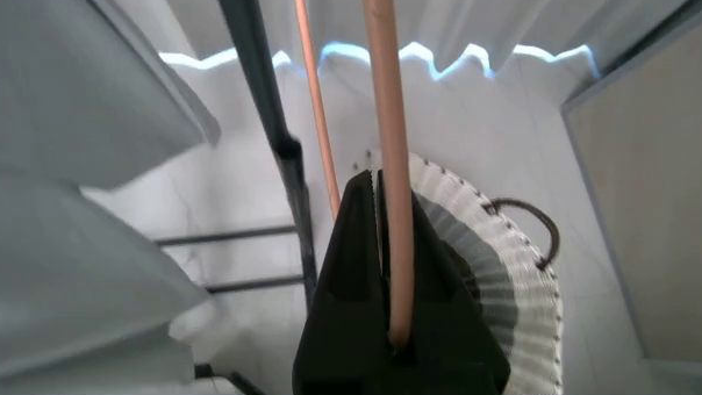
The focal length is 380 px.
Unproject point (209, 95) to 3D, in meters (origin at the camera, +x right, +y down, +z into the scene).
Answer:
(-0.452, -0.326, 1.192)

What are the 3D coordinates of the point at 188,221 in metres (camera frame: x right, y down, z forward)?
(-0.464, 0.067, 1.070)

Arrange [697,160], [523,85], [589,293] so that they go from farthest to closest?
[523,85], [589,293], [697,160]

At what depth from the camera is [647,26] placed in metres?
1.120

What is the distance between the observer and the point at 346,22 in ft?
3.551

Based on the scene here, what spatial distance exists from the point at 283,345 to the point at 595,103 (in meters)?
1.171

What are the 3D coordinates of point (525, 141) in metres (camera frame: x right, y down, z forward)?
(0.571, -0.186, 1.242)

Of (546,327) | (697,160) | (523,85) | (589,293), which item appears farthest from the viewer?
(523,85)

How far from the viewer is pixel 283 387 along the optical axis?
98.5 cm

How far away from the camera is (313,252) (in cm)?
105.2

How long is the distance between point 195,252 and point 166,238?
91mm

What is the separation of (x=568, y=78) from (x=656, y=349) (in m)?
0.885

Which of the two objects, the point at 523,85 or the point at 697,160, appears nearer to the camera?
the point at 697,160

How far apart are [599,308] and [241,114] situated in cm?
121.9

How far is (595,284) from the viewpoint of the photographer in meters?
1.121

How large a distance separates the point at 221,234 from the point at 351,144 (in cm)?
47.1

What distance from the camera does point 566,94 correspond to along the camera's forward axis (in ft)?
4.298

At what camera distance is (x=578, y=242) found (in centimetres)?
115.4

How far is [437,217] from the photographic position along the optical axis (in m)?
0.870

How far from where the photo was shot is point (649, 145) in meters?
1.010

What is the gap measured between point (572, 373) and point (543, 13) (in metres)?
1.018

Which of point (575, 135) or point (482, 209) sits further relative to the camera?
point (575, 135)
